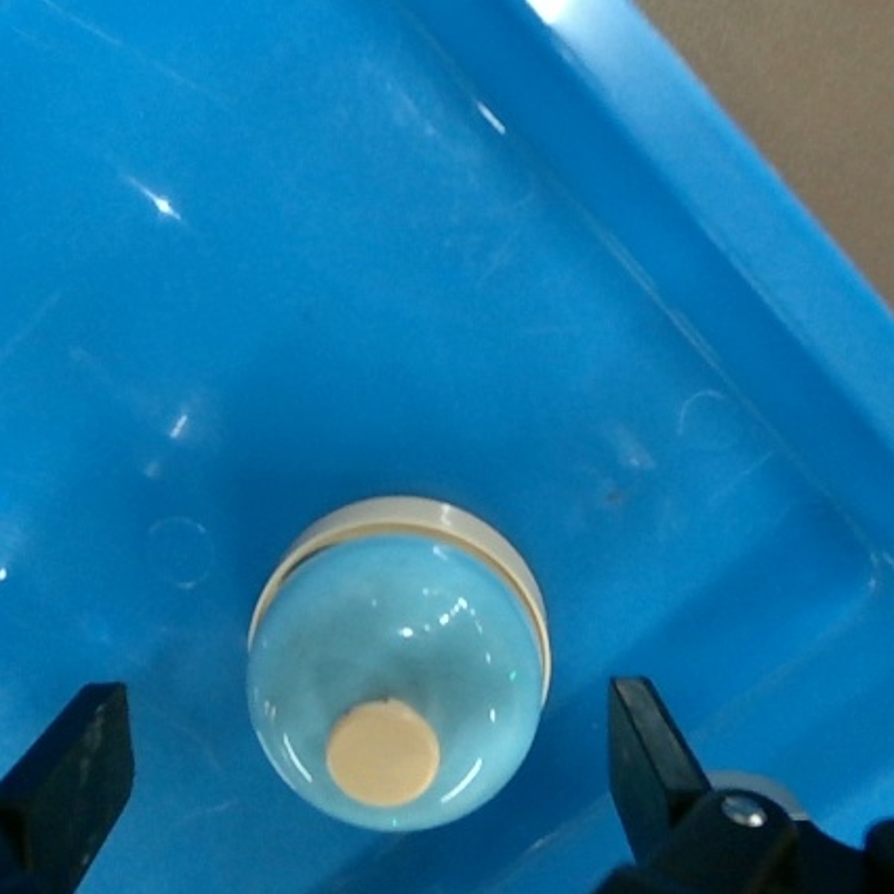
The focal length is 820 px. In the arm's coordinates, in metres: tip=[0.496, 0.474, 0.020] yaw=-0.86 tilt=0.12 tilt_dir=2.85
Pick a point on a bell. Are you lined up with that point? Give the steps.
Bell: at (400, 653)
Going straight down, the gripper lands at: (367, 695)
Offset right in the image ~ 0.008 m
Offset up in the image ~ 0.015 m
Image right, in the arm's axes = (cos(yaw), sin(yaw)) = (cos(-0.86), sin(-0.86)) = (0.652, -0.758)
Image up, in the arm's axes = (-sin(yaw), cos(yaw)) = (0.758, 0.652)
Move = offset right * image right + offset up * image up = 0.008 * (0.652, -0.758) + 0.015 * (0.758, 0.652) = (0.017, 0.004) m
New position = tip + move = (0.496, 0.474) + (0.017, 0.004) = (0.513, 0.478) m
Length of the move = sqrt(0.017**2 + 0.004**2) = 0.017 m
Lined up (within 0.02 m)? 0.017 < 0.02, so yes
